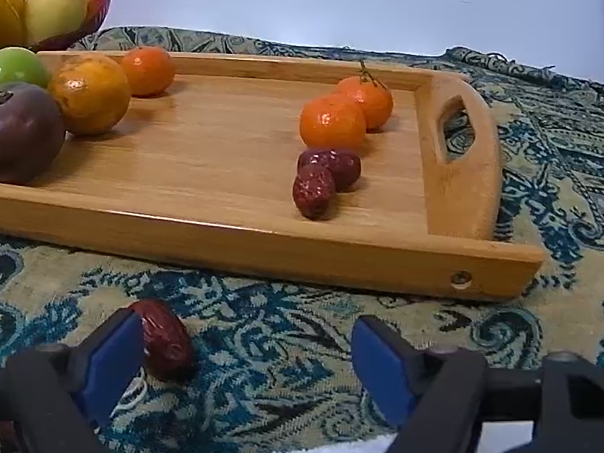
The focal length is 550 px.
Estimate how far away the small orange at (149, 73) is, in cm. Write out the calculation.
Real span ~ 4.0 cm
Edges: (138, 47), (160, 96)
Apparent span = sqrt((160 - 138)**2 + (96 - 47)**2) = 54 px
Depth = focal length * real span / apparent span = 550 * 4.0 / 54 = 40.7 cm
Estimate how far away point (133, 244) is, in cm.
22.8
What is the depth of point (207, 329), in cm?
19.9
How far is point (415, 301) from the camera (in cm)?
20.7
